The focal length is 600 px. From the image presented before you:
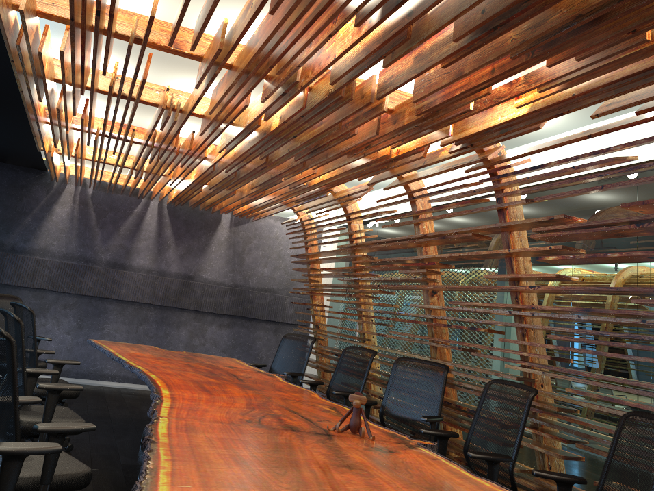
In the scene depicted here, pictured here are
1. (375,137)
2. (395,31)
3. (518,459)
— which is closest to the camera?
(395,31)

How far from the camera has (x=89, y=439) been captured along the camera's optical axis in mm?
6305

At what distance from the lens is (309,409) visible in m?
4.65

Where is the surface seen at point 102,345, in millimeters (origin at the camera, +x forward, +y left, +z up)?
(7120, 2570, -1122)

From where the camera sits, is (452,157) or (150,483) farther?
(452,157)

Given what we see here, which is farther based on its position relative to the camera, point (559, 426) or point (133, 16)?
point (559, 426)

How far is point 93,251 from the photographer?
9.62m

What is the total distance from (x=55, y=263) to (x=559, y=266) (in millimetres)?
7317

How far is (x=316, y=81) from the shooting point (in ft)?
14.0

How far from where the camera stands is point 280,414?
4.22m

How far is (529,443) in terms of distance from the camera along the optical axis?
4.80m

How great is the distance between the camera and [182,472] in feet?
8.29

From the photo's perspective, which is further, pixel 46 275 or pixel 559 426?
pixel 46 275

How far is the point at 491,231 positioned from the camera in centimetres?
500

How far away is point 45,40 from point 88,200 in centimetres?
607

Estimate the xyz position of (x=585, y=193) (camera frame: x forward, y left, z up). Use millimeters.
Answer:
(4033, -1739, 349)

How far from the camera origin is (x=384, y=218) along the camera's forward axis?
6.47m

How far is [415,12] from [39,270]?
8259mm

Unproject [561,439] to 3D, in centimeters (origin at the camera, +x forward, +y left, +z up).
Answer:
(444, -163, -132)

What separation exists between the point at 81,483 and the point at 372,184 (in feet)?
13.1

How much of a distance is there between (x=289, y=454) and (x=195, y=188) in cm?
574

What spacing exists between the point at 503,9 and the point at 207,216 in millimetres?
8278

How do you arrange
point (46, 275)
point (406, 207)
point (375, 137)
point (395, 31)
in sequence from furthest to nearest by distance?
1. point (46, 275)
2. point (406, 207)
3. point (375, 137)
4. point (395, 31)
